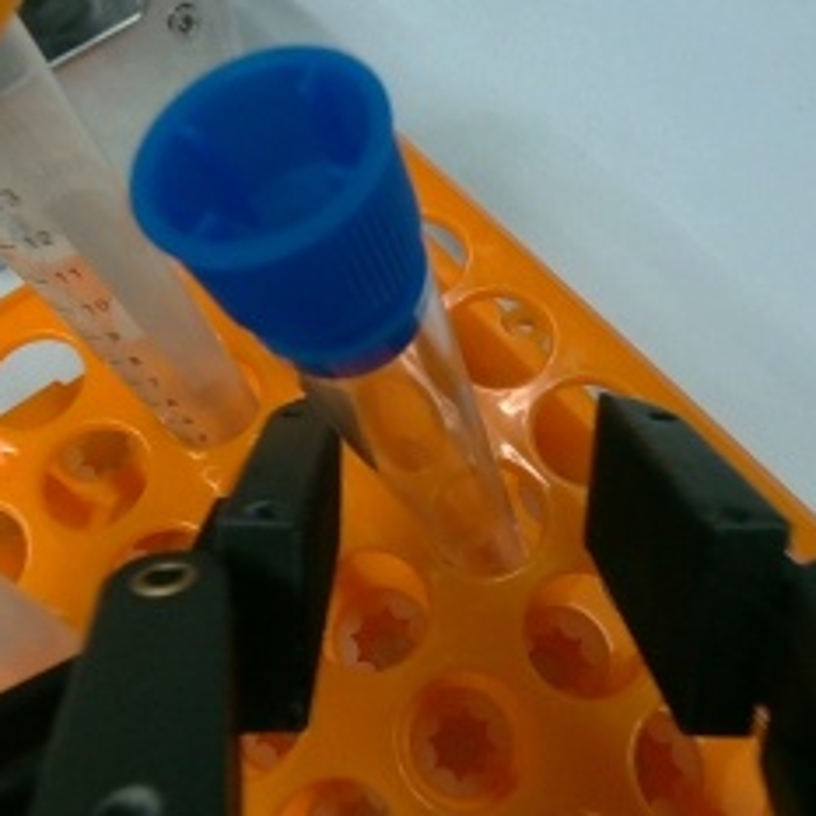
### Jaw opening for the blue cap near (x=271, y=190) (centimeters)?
2.0 cm

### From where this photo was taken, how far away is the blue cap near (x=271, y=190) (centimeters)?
5.2 cm

